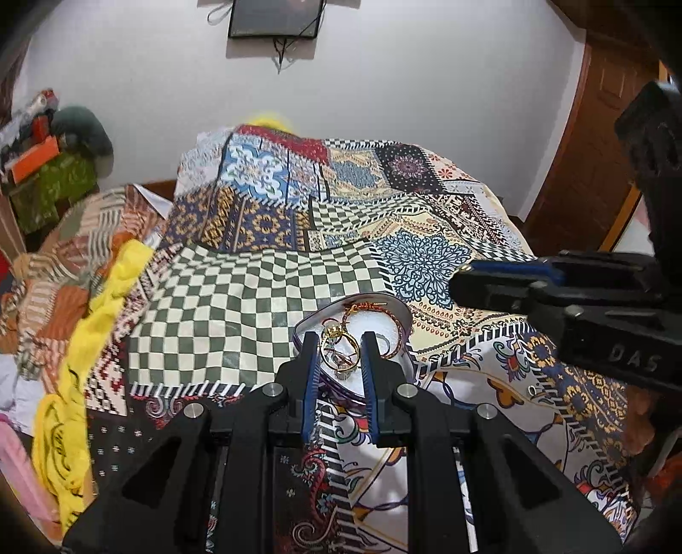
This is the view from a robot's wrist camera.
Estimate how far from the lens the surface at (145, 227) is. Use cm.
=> 60.7 cm
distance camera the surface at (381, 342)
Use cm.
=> 20.7 cm
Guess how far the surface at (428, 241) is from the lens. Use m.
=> 0.343 m
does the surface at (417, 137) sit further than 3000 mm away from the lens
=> no
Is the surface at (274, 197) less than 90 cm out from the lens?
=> yes
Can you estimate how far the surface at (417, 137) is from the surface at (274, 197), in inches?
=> 47.8 in
